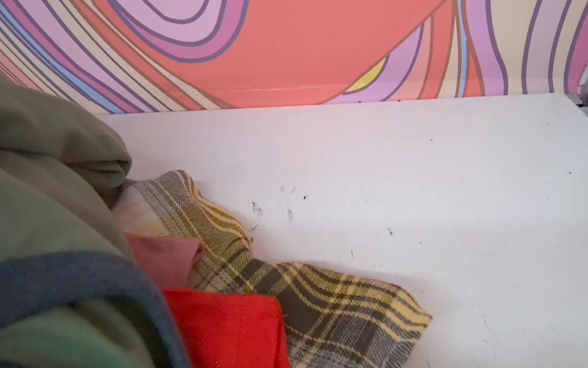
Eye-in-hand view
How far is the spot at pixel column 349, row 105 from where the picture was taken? 38.5 cm
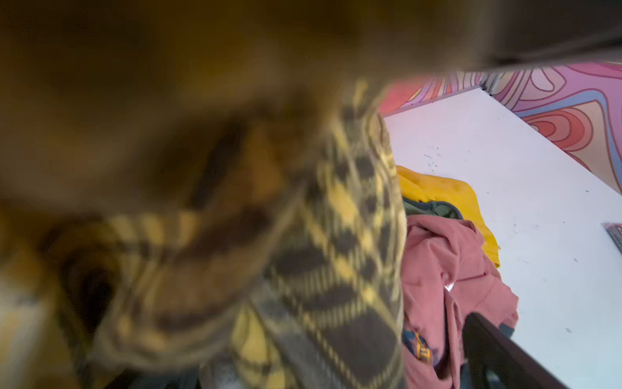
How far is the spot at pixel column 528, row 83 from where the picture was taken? 65.9 cm
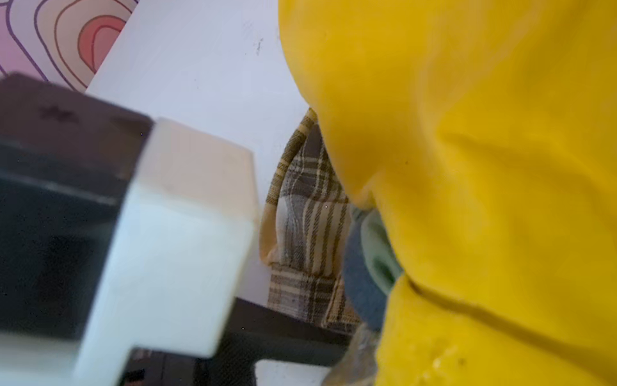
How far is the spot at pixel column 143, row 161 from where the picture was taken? 7.5 cm
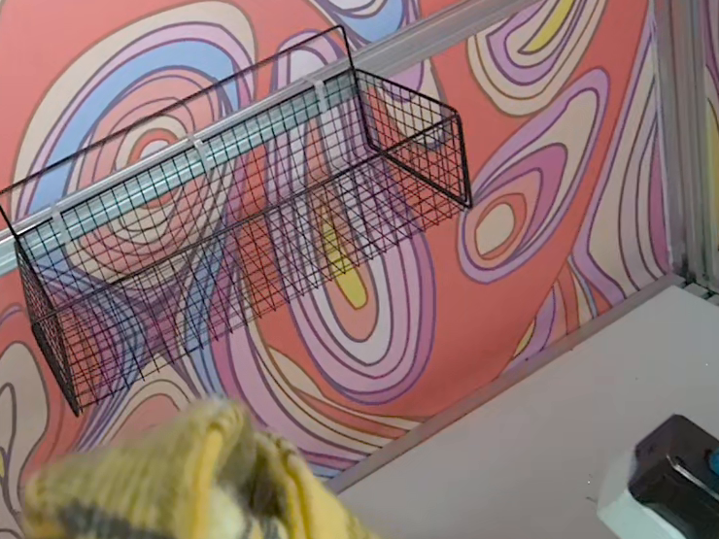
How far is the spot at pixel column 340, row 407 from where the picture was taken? 87.1 cm
